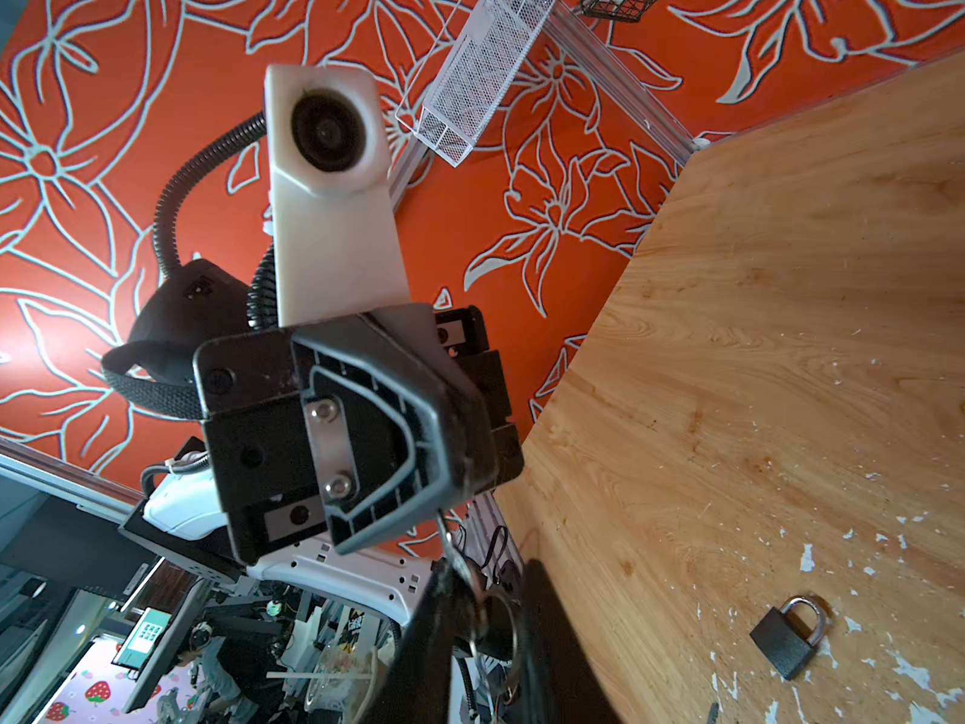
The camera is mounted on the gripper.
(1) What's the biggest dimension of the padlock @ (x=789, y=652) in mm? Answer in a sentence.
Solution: The actual length of the padlock @ (x=789, y=652) is close to 53 mm.
